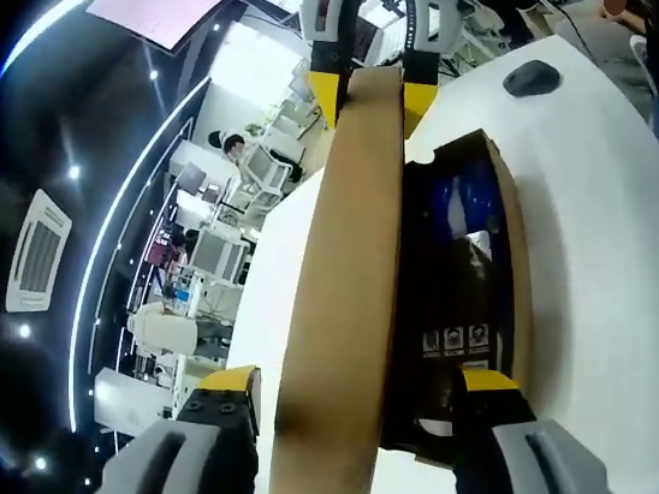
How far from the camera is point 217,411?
2.60 inches

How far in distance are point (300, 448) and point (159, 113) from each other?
17.575ft

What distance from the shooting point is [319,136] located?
3.784 meters

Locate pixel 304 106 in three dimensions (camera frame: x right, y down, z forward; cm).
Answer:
(-45.7, -237.2, 381.4)

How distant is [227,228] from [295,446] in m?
5.034

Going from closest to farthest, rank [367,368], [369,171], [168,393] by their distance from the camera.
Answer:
1. [367,368]
2. [369,171]
3. [168,393]

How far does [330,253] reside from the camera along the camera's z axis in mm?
111

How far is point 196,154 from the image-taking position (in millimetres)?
5521

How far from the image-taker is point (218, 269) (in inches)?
96.04

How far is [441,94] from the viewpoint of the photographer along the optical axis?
413 millimetres

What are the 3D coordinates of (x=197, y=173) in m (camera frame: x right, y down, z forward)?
(-1.864, -1.038, 3.131)

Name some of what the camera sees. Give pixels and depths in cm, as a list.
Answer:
- lid (349, 303): 10.0 cm

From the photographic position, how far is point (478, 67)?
348 millimetres

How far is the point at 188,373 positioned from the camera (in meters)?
2.393

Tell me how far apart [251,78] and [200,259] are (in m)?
4.156

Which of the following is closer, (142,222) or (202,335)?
(202,335)

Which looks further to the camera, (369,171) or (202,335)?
(202,335)

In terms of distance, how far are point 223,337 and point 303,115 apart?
3.611 m
